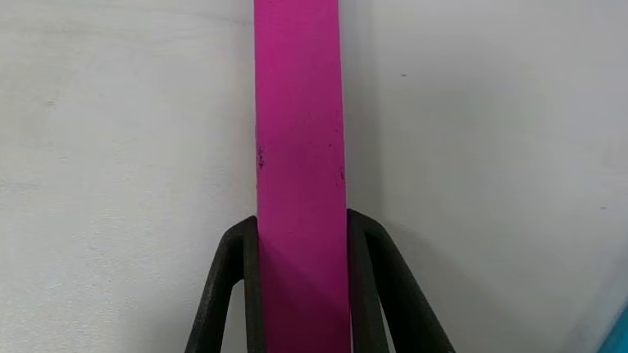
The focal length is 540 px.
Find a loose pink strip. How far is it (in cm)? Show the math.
Pixel: (300, 159)
Endpoints: (258, 217), (346, 214)
Apparent span = sqrt((346 - 258)^2 + (217 - 214)^2) = 88 px
Actual span: about 1.9 cm
Distance from the camera = focal length * actual span / apparent span = 540 * 1.9 / 88 = 11.7 cm
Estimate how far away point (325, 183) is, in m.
0.114
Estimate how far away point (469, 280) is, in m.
0.127
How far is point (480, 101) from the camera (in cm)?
13.3
